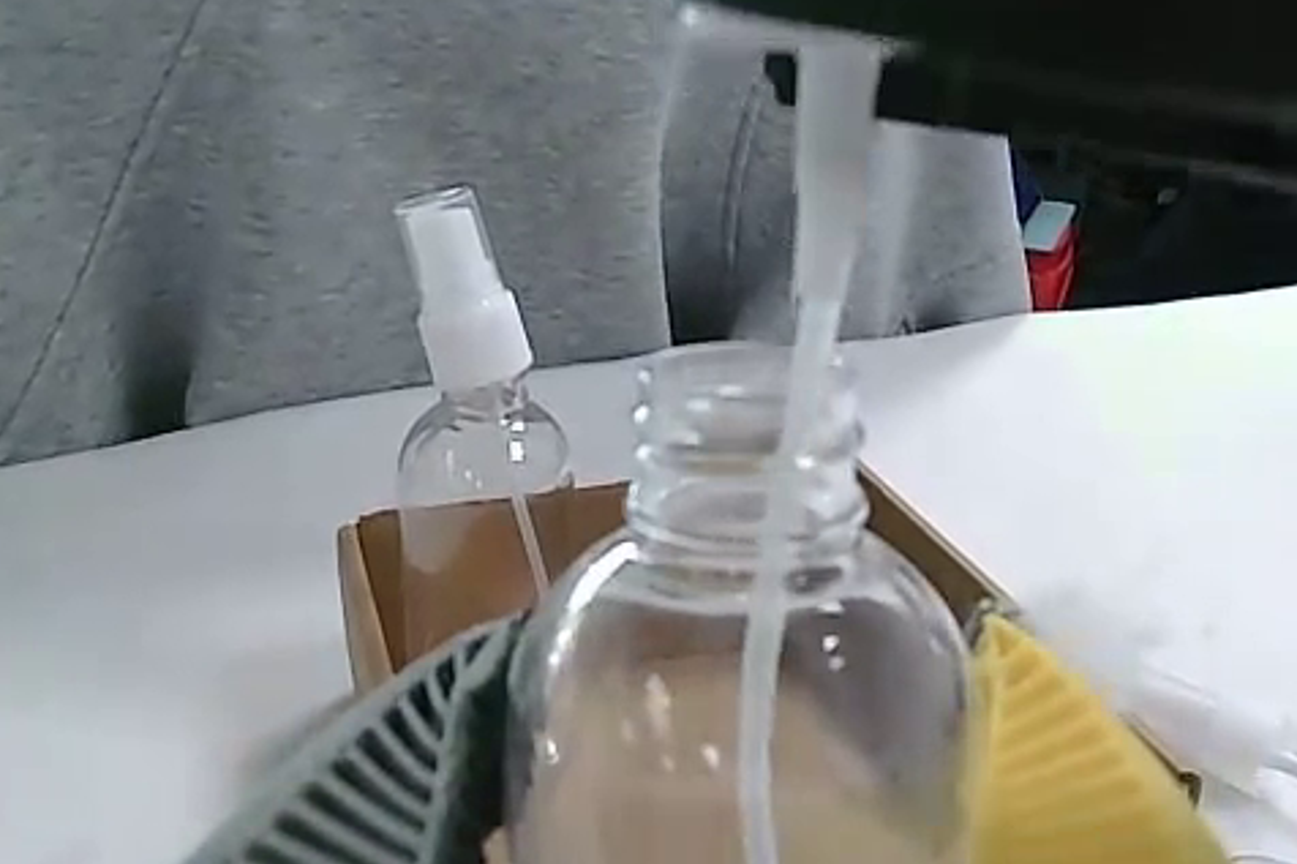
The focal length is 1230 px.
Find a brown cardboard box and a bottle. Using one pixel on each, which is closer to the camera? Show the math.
Brown cardboard box: pixel (371, 554), depth ~ 34.9 cm
Bottle: pixel (625, 819), depth ~ 10.0 cm
Comparison: 10.0 < 34.9
Closer to the camera: bottle
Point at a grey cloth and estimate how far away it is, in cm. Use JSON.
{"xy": [110, 151], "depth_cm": 44.8}
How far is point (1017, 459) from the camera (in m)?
0.45
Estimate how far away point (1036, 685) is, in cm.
10.6
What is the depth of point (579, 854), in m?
0.10
